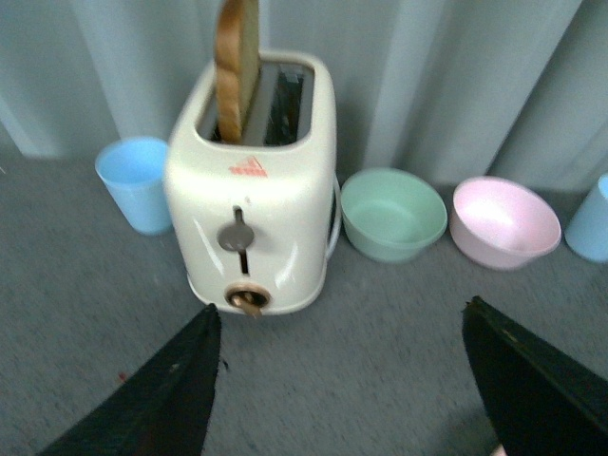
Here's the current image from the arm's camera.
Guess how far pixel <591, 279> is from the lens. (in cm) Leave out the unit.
44.5
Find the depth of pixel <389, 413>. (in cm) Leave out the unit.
32.4
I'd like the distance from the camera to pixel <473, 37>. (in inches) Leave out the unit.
15.8
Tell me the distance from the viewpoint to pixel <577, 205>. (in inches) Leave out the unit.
20.9
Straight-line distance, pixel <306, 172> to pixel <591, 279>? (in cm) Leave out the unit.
39.6
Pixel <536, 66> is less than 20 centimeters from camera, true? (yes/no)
no
